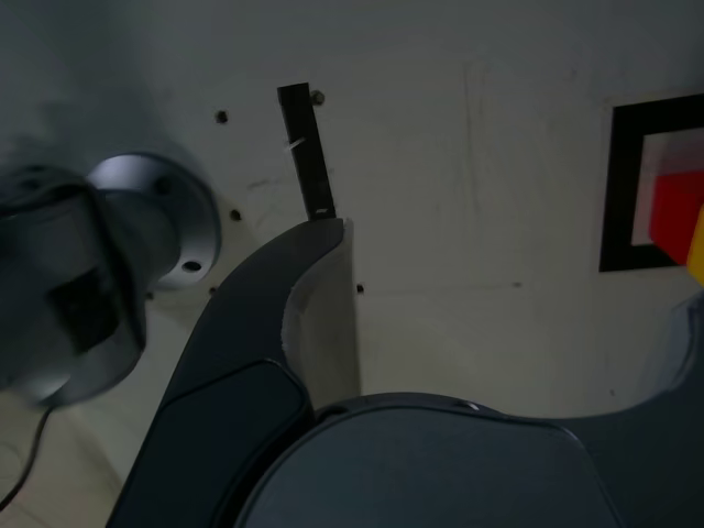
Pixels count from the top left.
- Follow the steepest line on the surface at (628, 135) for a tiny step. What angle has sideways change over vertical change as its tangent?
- 90 deg
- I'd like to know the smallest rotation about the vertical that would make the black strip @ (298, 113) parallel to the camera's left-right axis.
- 79 deg
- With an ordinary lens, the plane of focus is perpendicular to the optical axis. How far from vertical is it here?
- 62 deg
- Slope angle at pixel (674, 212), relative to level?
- 86 deg
